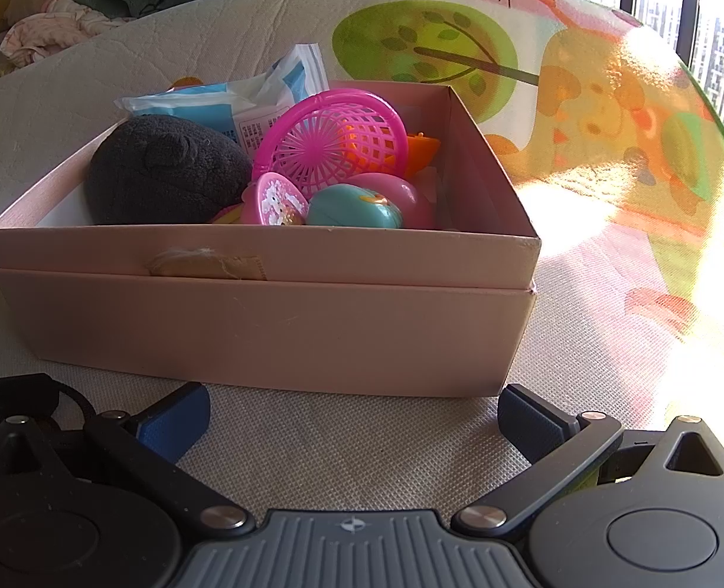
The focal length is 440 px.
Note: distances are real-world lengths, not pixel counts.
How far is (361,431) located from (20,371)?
0.157 meters

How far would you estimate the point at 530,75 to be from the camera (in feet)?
1.110

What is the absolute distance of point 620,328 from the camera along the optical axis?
0.638 ft

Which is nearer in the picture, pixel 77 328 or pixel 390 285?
pixel 390 285

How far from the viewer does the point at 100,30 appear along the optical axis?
25.90 inches

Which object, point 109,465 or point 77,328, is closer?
point 109,465

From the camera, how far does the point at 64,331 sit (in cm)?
14.9

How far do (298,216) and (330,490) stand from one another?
0.325 ft

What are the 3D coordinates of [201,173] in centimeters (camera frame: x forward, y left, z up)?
(17.9, 7.0, 5.3)

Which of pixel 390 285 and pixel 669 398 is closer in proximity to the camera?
pixel 390 285

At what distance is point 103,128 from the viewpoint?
33.9 cm

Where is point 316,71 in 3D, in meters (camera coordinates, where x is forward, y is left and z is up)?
(0.227, 0.026, 0.127)

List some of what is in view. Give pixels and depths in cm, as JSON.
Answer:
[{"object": "basket", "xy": [332, 140], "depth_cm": 20.8}, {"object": "box", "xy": [264, 326], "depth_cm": 13.6}, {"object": "packet", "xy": [229, 102], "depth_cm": 22.6}, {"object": "play mat", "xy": [359, 453], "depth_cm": 14.1}, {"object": "small round toys", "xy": [353, 205], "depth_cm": 16.6}, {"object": "plush toy", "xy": [164, 178], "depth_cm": 17.2}]

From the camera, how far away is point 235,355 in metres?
0.146

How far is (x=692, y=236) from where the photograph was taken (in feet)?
0.979

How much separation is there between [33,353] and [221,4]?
371 millimetres

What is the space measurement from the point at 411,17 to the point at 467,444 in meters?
0.366

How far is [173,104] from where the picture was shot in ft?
0.711
